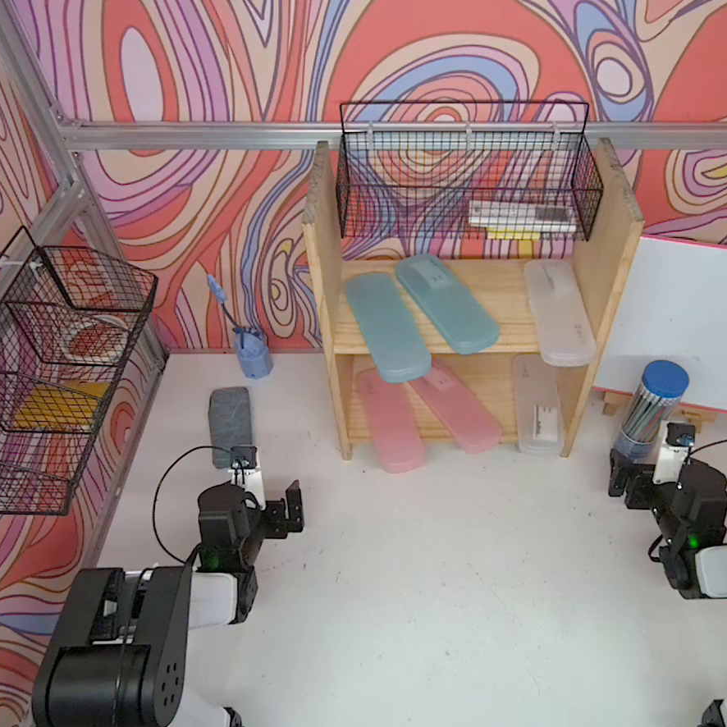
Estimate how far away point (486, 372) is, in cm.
109.9
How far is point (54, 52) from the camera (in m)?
0.835
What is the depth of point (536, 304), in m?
0.892
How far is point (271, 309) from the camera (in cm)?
119.1
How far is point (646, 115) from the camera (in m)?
0.921
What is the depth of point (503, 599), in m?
0.902
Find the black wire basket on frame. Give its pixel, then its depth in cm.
(2, 418), 75.1 cm
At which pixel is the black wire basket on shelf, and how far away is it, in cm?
(468, 169), 98.2 cm
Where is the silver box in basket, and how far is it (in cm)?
(499, 213), 82.4 cm
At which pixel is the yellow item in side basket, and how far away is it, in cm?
(72, 404), 72.6 cm
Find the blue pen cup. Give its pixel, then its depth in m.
(256, 359), 1.144 m
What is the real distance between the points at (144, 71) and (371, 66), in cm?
32.4
